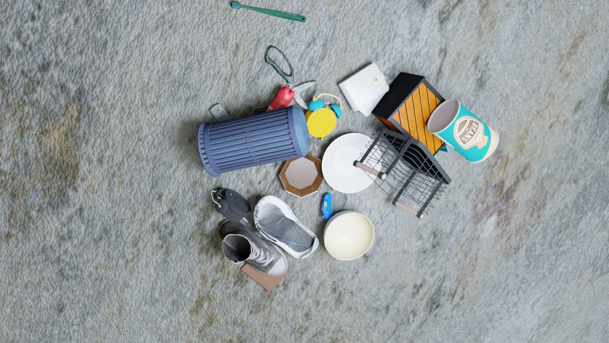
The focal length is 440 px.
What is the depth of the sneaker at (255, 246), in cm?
120.8
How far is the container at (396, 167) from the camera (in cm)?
117.1
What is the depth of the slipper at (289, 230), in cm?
124.2
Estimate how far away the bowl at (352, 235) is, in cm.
127.9
